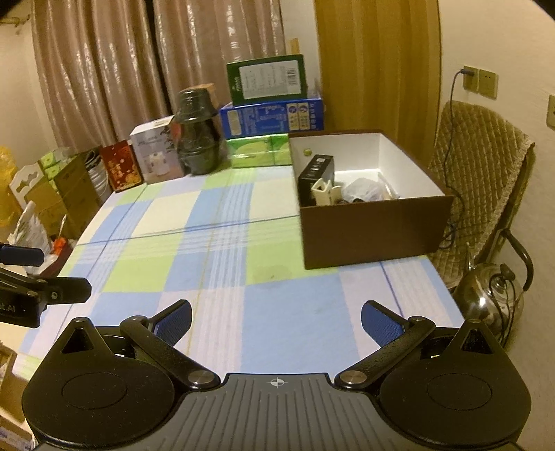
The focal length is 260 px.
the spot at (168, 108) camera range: 1425 mm
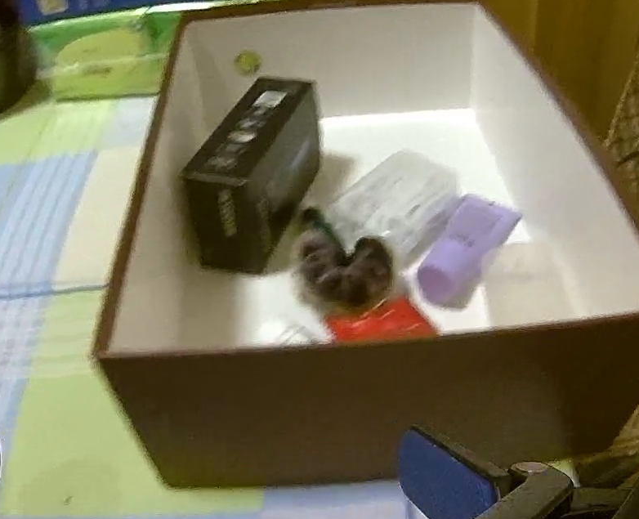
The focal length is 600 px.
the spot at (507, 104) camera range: 437 mm
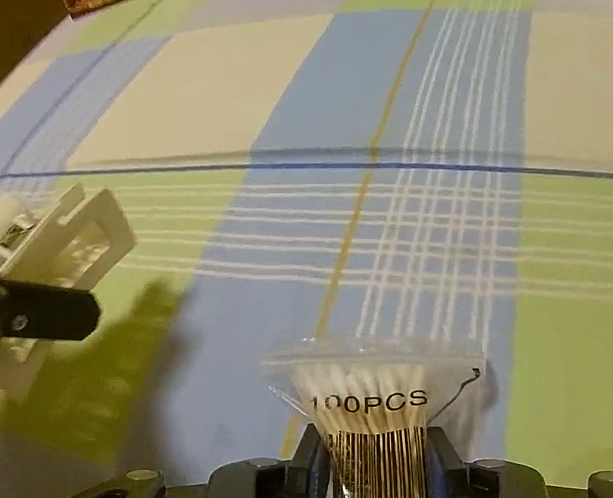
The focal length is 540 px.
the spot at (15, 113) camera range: 446 mm
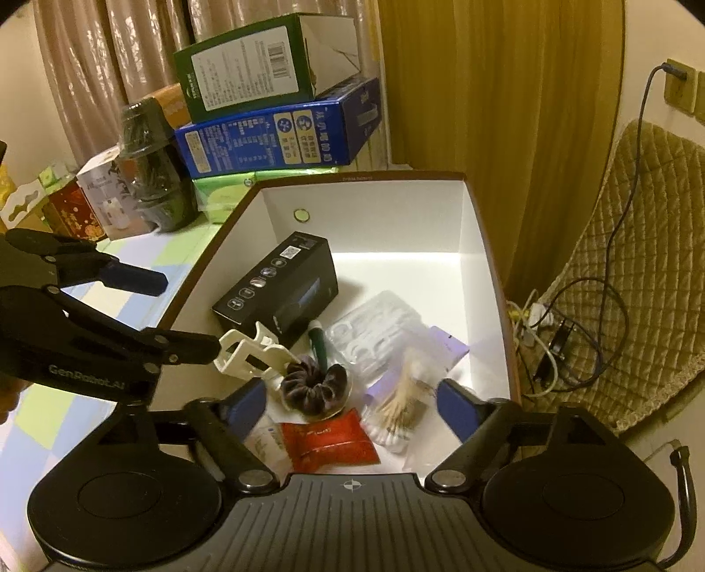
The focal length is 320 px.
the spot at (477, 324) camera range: 274 mm
